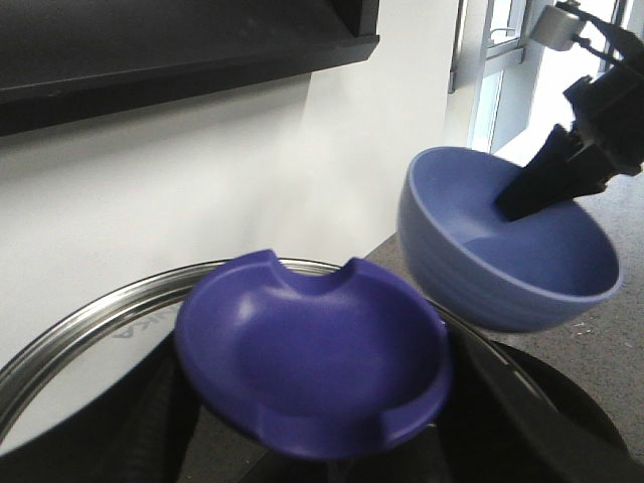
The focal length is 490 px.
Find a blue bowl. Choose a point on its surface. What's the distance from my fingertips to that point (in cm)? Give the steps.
Where the fingertips would meet: at (320, 362), depth ≈ 11.6 cm
Blue bowl: at (504, 276), depth ≈ 28.0 cm
Ahead = object depth - fingertip depth = 28.0 - 11.6 = 16.4 cm
Right of the fingertips ≈ 10.3 cm
Down from the fingertips ≈ -0.2 cm
Straight-line distance = √(ahead² + right² + down²) = √(16.4² + 10.3² + (-0.2)²) = 19.4 cm
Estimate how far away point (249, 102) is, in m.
0.443
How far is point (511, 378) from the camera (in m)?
0.090
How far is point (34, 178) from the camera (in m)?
0.307
